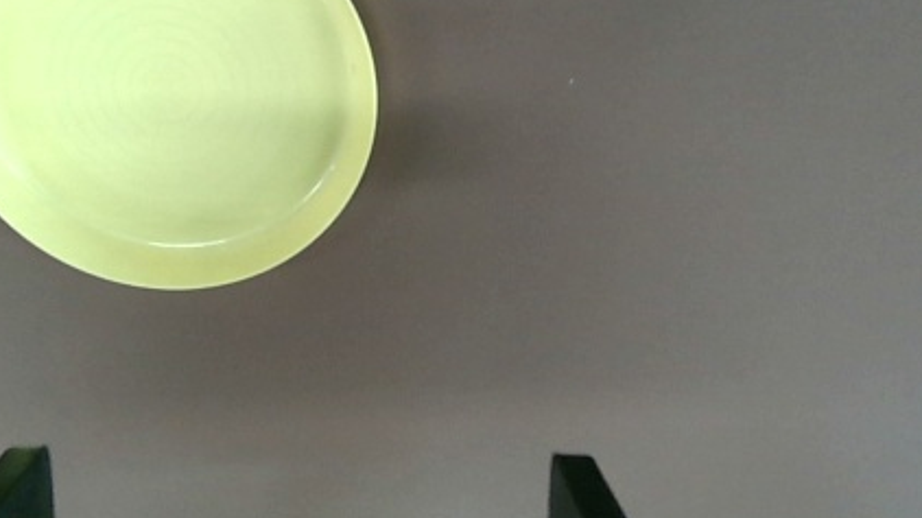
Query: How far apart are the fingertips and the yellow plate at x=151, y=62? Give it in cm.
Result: 24.0
